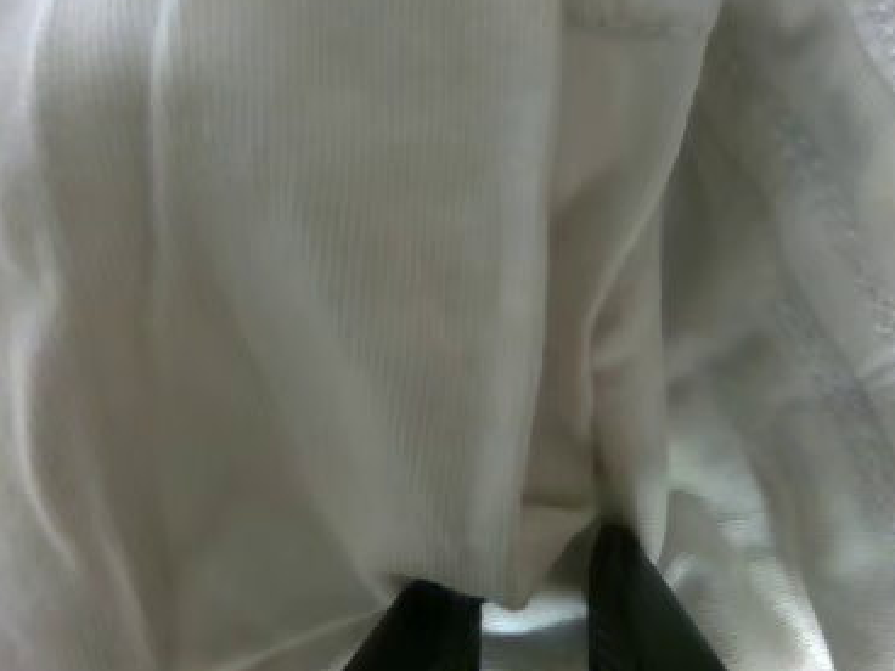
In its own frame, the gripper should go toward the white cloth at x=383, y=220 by 0.015 metres left and 0.046 metres up.
